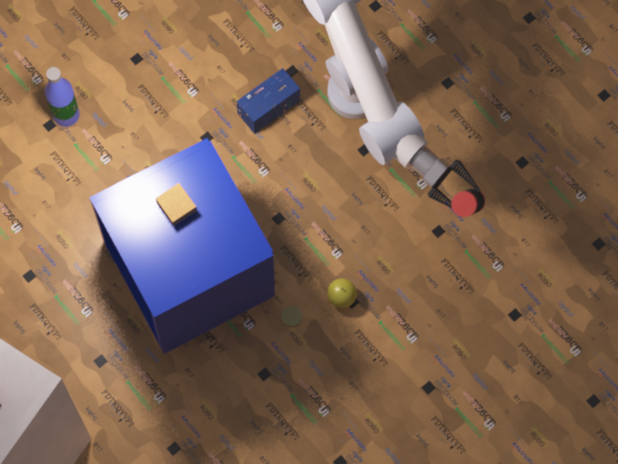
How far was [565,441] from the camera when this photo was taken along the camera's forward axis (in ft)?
12.970

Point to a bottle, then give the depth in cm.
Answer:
(61, 99), 402.8 cm

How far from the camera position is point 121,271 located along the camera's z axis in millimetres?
4047

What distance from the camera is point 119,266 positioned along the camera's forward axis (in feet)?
13.289

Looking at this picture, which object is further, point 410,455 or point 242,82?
point 242,82

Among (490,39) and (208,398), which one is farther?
(490,39)

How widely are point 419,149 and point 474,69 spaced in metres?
0.416

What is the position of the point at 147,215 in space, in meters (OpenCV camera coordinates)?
(-0.326, -0.034, 3.795)

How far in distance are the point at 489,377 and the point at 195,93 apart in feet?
2.988

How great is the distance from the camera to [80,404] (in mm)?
3971

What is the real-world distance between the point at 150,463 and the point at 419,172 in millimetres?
831

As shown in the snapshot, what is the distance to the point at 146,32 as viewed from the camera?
166.91 inches

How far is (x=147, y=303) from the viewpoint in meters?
3.737

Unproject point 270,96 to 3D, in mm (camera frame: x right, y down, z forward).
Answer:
(-84, -297, 4112)

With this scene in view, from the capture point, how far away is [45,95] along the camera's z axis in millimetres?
4040

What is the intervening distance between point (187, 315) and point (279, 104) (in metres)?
0.560

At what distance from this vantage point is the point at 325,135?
4.165 metres
